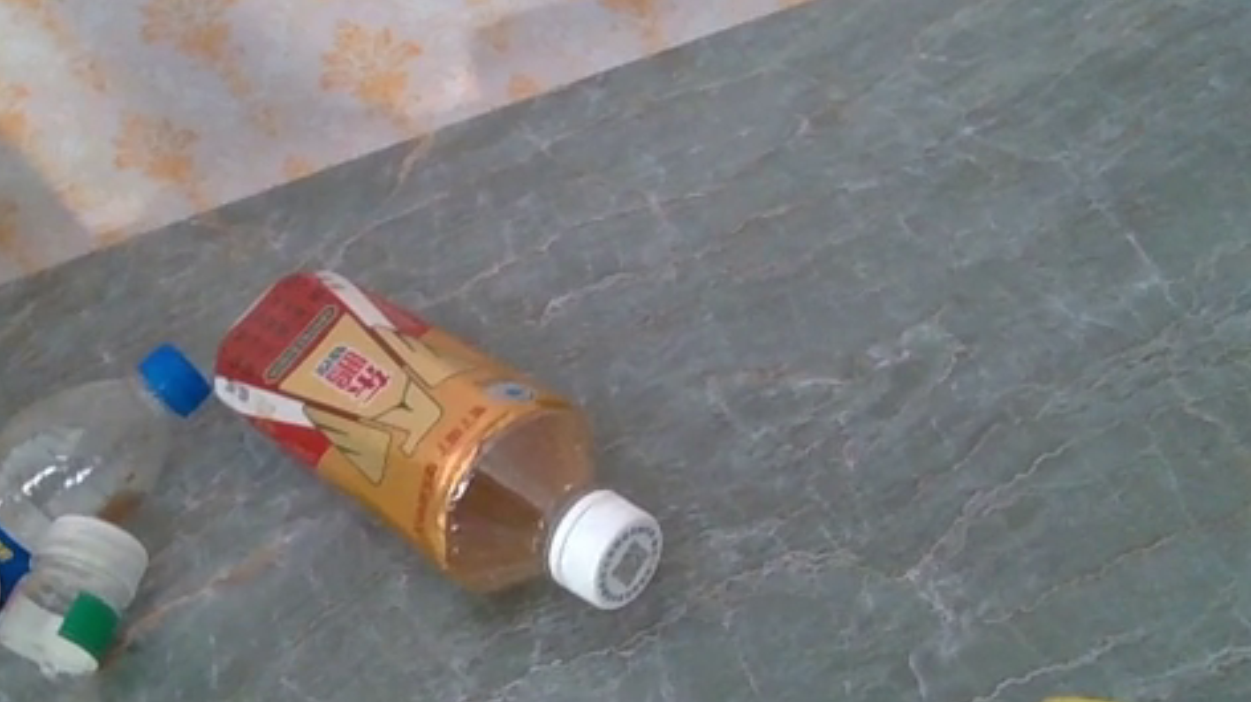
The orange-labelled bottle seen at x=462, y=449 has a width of 60 mm.
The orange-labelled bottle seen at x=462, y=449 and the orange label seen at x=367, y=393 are 48 mm apart.
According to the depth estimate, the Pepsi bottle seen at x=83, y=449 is 412 mm from the camera.
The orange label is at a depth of 334 mm.
